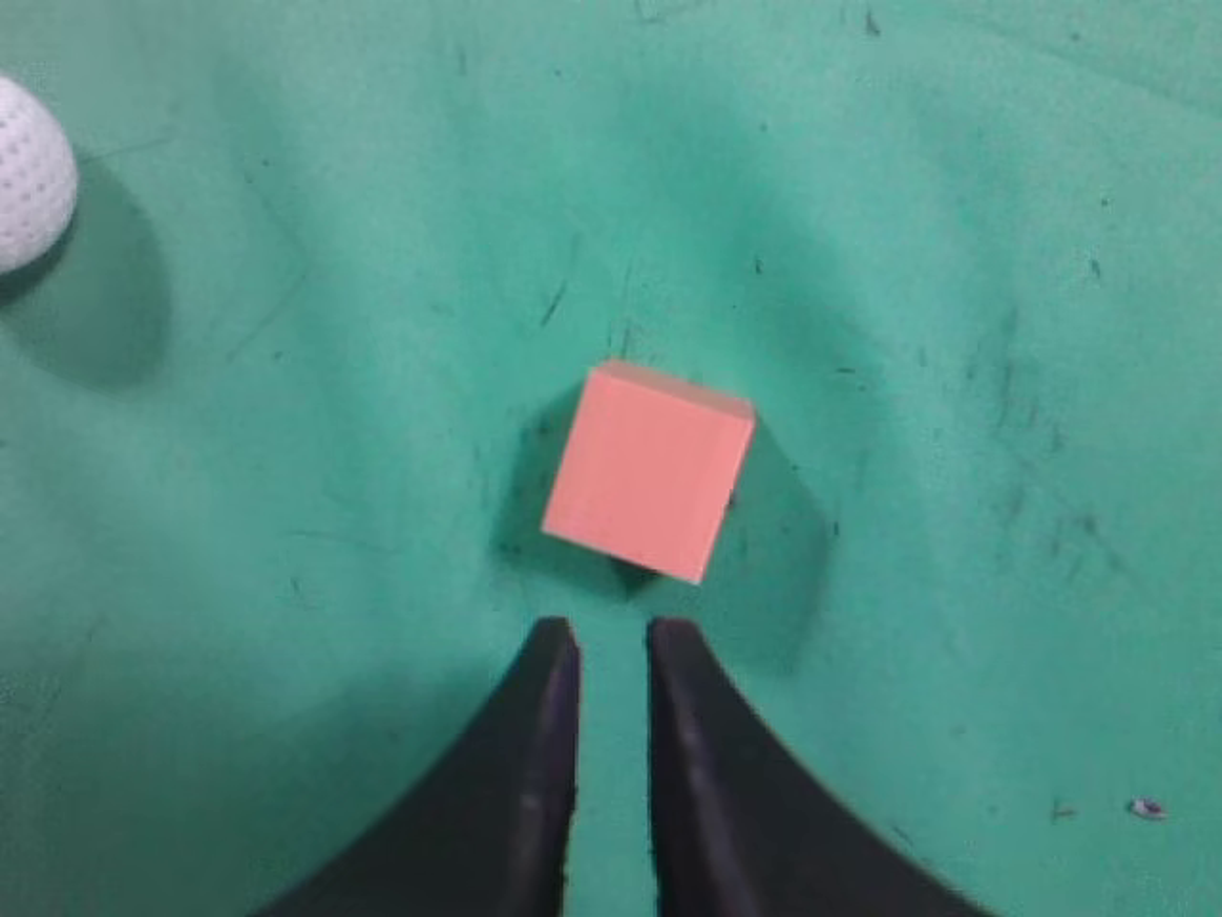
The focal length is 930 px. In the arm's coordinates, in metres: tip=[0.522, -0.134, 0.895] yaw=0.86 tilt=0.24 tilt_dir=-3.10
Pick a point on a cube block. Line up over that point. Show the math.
Cube block: pixel (648, 469)
Where the gripper would land: (642, 506)
Error right in the picture ≈ 0.001 m
Error up in the picture ≈ 0.006 m
Picture right, in the arm's axes = (cos(yaw), sin(yaw)) = (cos(0.86), sin(0.86)) = (0.652, 0.758)
Picture up, in the arm's axes = (-sin(yaw), cos(yaw)) = (-0.758, 0.652)
Move = error right * picture right + error up * picture up = 0.001 * (0.652, 0.758) + 0.006 * (-0.758, 0.652) = (-0.004, 0.005) m
Goal = tip + move = (0.522, -0.134) + (-0.004, 0.005) = (0.518, -0.129) m
Length of the move = sqrt((-0.004)^2 + 0.005^2) = 0.006 m
Lined up already (within 0.02 m)? 0.006 < 0.02, so yes
